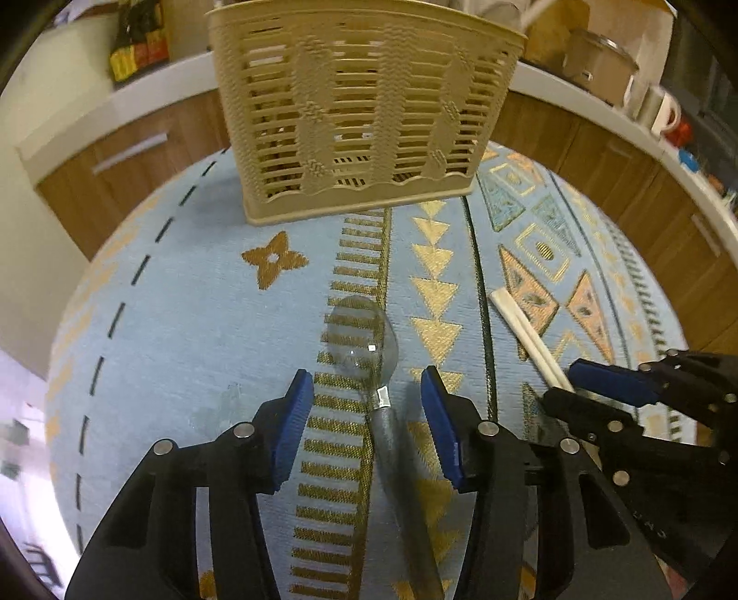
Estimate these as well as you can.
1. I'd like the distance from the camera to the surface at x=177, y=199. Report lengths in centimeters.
Approx. 19.4 cm
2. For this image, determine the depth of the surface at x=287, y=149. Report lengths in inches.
Approx. 5.5 in
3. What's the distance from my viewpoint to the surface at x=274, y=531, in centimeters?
Approx. 9.1 cm
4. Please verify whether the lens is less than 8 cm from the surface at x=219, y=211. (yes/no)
No
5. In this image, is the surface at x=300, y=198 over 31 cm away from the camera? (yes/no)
No
